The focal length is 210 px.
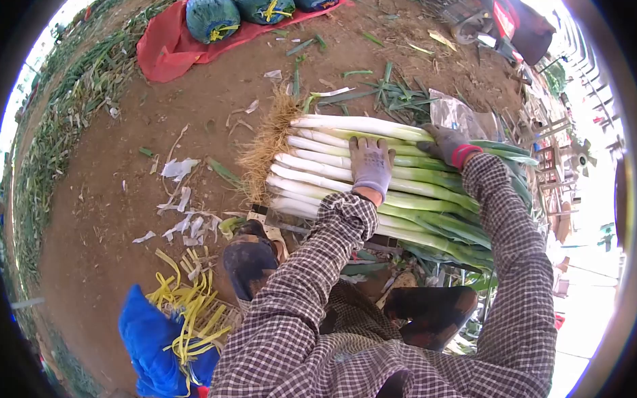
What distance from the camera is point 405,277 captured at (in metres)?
0.79

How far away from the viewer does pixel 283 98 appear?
18.03 inches

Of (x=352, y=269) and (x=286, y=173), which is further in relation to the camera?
(x=352, y=269)

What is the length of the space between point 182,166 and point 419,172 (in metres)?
0.89

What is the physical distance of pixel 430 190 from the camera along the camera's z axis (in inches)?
16.03

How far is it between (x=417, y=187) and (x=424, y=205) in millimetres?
41

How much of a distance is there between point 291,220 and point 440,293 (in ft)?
1.68

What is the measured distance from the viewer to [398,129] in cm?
43.9

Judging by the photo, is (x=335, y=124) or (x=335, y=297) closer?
(x=335, y=124)

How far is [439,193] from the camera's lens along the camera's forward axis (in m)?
0.40

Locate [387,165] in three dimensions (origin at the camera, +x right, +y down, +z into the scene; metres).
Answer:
(0.137, -0.067, 0.397)

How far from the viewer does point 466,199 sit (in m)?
0.39

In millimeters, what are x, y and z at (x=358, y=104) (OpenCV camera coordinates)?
(196, -457, 929)

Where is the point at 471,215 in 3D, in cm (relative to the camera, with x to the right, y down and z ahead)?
(34.8, 3.5, 38.1)

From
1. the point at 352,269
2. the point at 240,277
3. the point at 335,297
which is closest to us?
the point at 240,277

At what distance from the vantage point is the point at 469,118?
98.6 cm

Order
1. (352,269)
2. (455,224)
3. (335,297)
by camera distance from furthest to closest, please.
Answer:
(352,269)
(335,297)
(455,224)

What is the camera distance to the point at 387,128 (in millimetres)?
445

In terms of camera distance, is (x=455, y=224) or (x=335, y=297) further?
(x=335, y=297)

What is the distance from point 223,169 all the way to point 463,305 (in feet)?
3.18

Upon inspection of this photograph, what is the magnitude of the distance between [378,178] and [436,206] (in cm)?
15.6

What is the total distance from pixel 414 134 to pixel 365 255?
535 mm

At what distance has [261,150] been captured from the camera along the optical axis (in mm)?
434
